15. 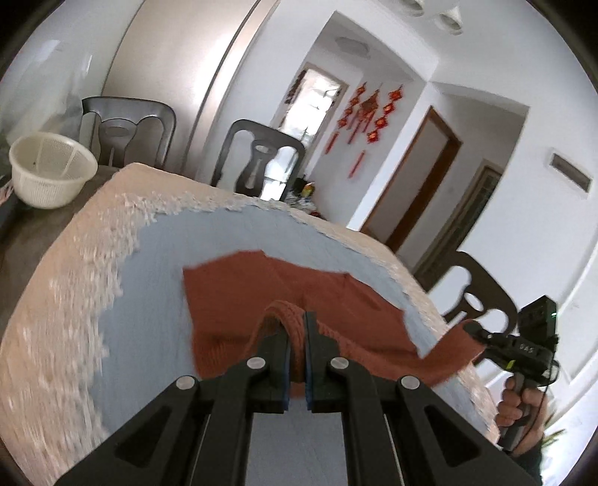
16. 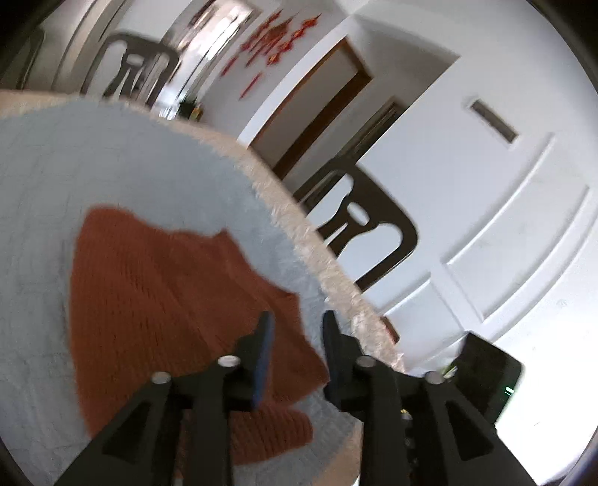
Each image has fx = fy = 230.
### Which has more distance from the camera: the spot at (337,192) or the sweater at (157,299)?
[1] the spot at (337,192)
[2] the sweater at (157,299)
1

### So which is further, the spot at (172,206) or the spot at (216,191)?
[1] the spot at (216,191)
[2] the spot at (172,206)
1

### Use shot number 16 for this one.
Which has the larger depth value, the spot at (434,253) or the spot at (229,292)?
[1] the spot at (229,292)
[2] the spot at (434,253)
2

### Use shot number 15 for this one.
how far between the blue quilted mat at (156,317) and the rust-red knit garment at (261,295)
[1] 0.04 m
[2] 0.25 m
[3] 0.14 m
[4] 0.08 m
3

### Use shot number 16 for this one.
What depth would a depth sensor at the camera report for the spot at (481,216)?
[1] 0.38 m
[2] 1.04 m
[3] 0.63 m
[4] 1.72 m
2

